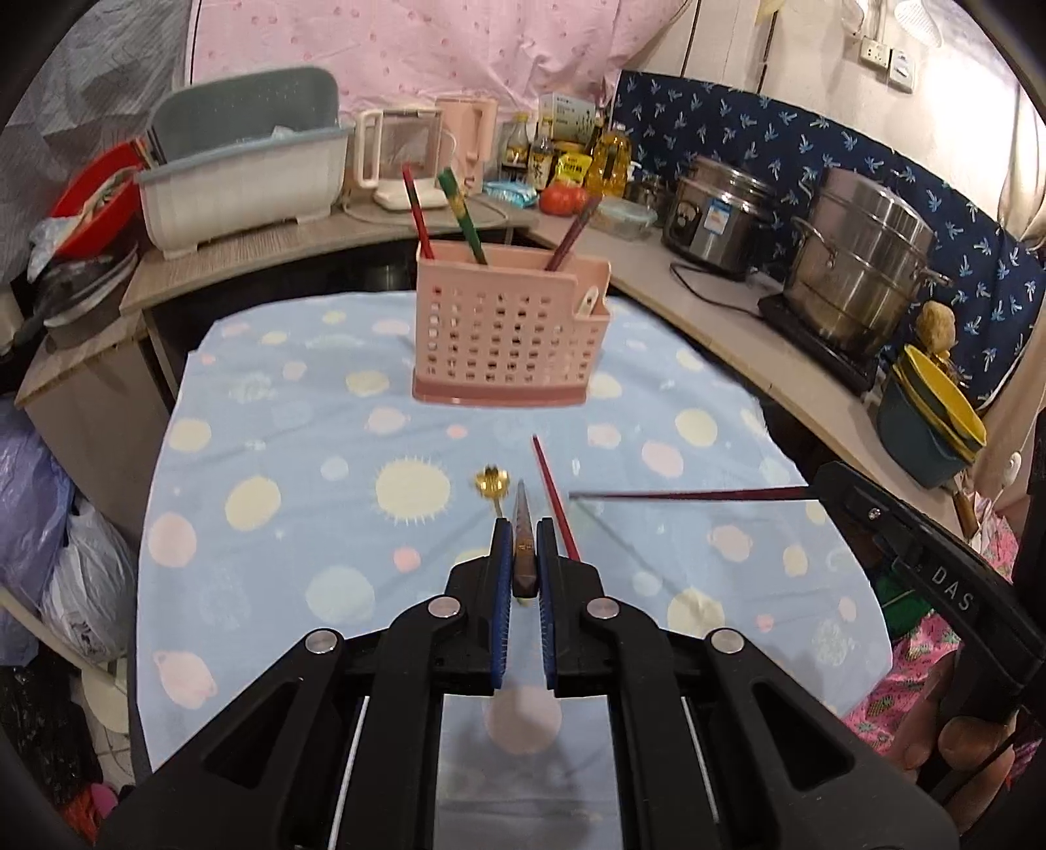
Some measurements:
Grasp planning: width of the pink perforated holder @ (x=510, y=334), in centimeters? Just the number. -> 17.9
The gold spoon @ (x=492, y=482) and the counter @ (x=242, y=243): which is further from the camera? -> counter
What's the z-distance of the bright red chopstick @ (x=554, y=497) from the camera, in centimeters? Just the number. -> 32.9
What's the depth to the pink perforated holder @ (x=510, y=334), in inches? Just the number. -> 14.0
